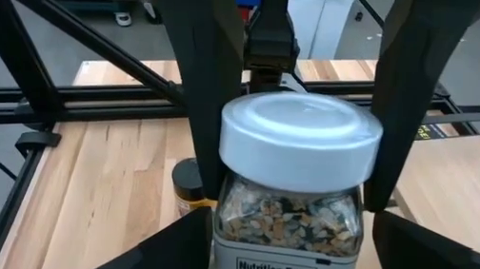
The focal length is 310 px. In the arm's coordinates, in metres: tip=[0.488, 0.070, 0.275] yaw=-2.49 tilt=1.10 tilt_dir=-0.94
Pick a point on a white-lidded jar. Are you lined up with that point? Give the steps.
White-lidded jar: at (299, 138)
Spot straight below the gripper: (296, 222)
Offset right in the picture ≈ -0.006 m
Offset up in the picture ≈ -0.006 m (as if seen from straight overhead; perspective puts the point's pixel above the landing spot)
Picture right, in the arm's axes = (cos(yaw), sin(yaw)) = (cos(-2.49), sin(-2.49)) = (-0.795, -0.606)
Picture up, in the arm's axes = (-sin(yaw), cos(yaw)) = (0.606, -0.795)
Move = offset right · picture right + offset up · picture up = -0.006 · (-0.795, -0.606) + (-0.006) · (0.606, -0.795) = (0.001, 0.008) m
Goal = tip + move = (0.488, 0.070) + (0.001, 0.008) = (0.489, 0.078) m
Length of the move = √(0.001² + 0.008²) = 0.008 m
Lined up (within 0.02 m)? 0.008 < 0.02, so yes
